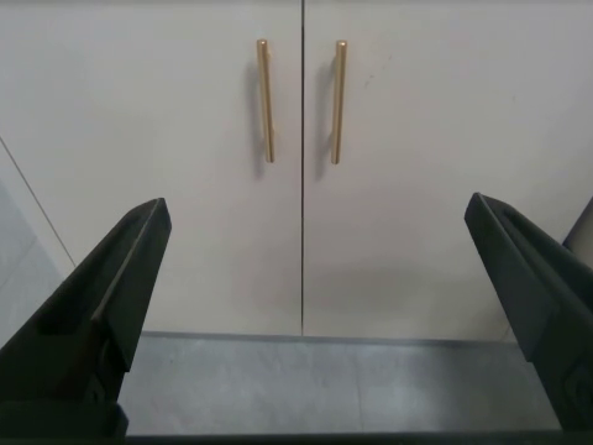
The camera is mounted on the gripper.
Q1. camera to point x=510, y=43 longer than camera to point x=589, y=249?
A1. no

Q2. How far is point x=347, y=132 from where the picture was taken?
A2. 0.468 m

Q3. Any idea how far point x=347, y=132 is from point x=513, y=122?
A3. 0.187 m

Q4. distance from camera to point x=151, y=171?
A4. 0.511 m

Q5. Which is nearer to the camera, would you say: point x=221, y=76 or point x=363, y=231?
A5. point x=221, y=76

Q6. How far back from the lens is point x=513, y=122?
A6. 0.457 m

